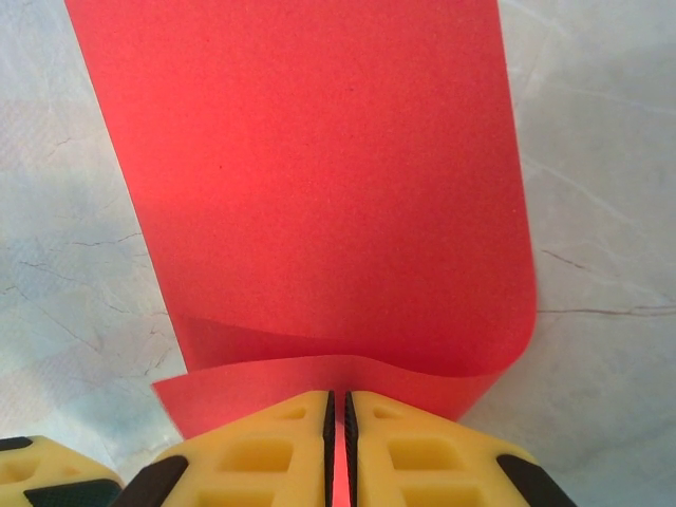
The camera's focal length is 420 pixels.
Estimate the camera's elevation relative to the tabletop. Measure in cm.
The camera is at 7.7cm.
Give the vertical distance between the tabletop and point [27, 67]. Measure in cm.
Its height is 0.0cm.
